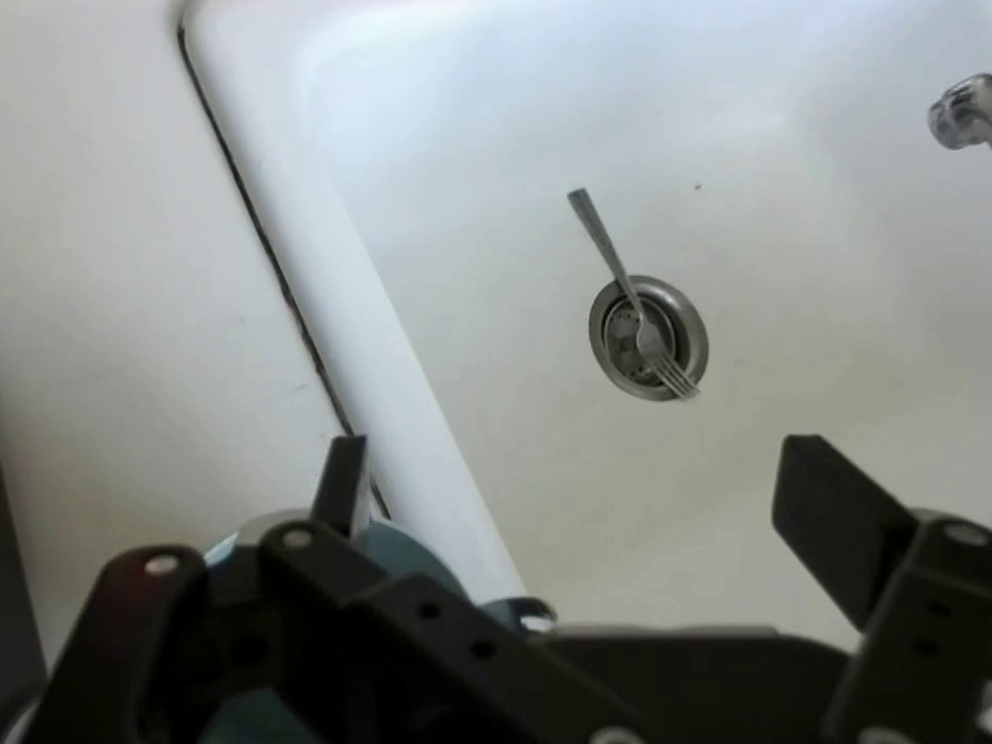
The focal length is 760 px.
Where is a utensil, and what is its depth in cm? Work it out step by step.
Location: (658, 360)
Opposite edges: (568, 193), (684, 399)
Size in the image = sqrt((684 - 568)^2 + (399 - 193)^2) = 236 px
True size ≈ 20.2 cm
Distance from the camera = focal length * true size / size in the image = 760 * 20.2 / 236 = 65.1 cm
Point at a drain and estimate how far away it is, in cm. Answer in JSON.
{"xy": [672, 313], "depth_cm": 65.7}
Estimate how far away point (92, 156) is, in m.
0.36
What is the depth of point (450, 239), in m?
0.60
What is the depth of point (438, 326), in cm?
57.8
